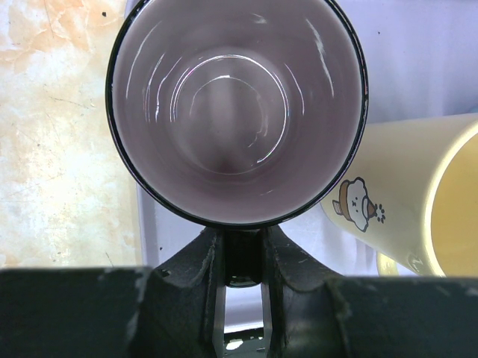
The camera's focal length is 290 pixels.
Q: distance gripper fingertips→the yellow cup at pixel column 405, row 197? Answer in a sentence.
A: The yellow cup at pixel column 405, row 197 lies roughly 73 mm from the fingertips.
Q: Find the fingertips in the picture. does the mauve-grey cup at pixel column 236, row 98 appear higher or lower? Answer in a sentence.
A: In the picture, the mauve-grey cup at pixel column 236, row 98 appears higher than the fingertips.
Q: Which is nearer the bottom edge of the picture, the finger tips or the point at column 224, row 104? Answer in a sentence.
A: The finger tips are closer to the bottom edge than the point at column 224, row 104.
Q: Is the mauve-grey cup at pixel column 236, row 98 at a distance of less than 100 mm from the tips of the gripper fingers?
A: Yes
